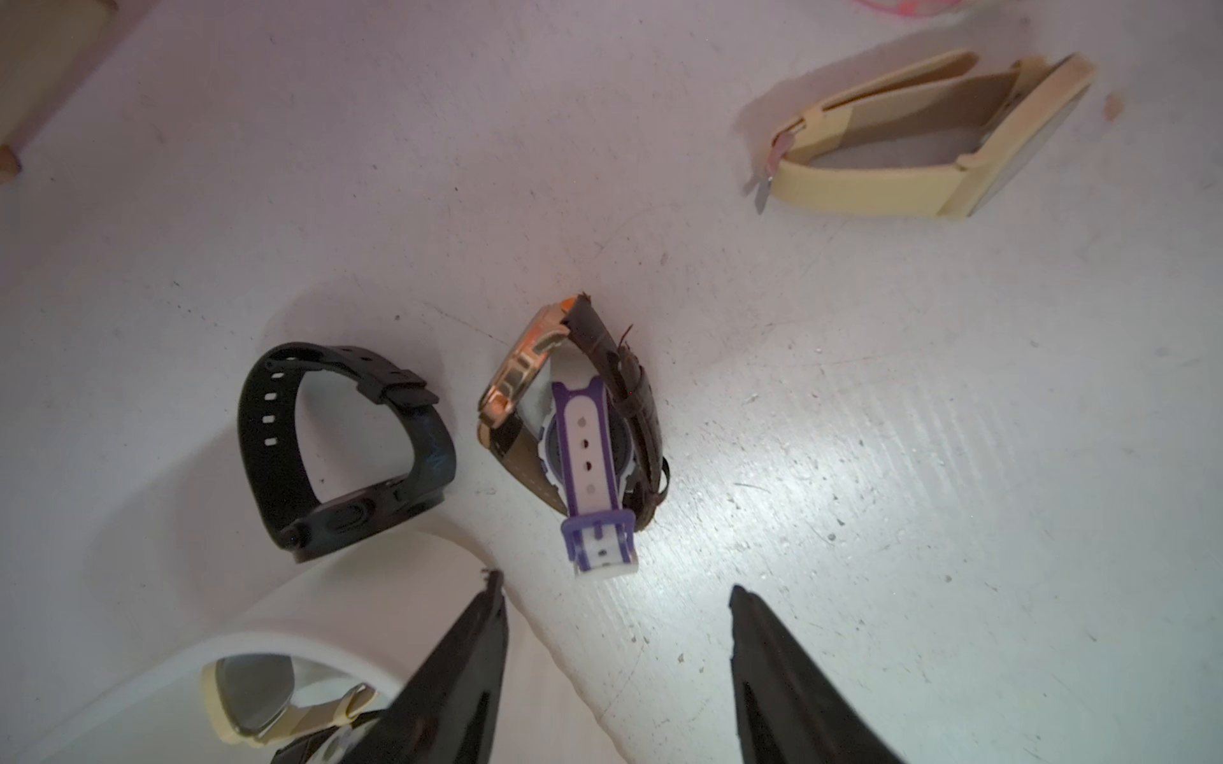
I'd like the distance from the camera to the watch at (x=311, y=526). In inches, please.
The depth of the watch at (x=311, y=526) is 4.9 in.
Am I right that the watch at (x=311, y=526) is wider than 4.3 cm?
Yes
